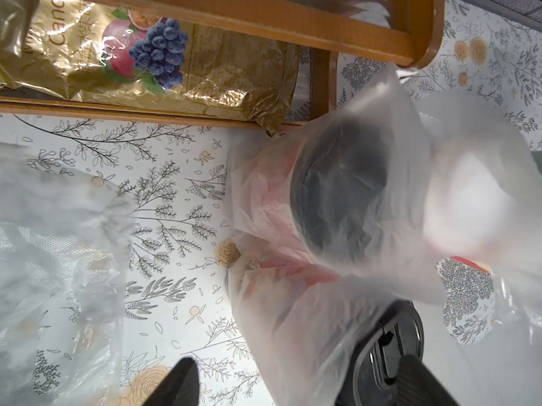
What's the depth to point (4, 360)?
About 28.7 centimetres.

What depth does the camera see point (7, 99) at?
About 24.6 centimetres.

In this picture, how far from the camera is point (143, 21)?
About 25.4 centimetres.

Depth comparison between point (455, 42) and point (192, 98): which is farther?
Point (455, 42).

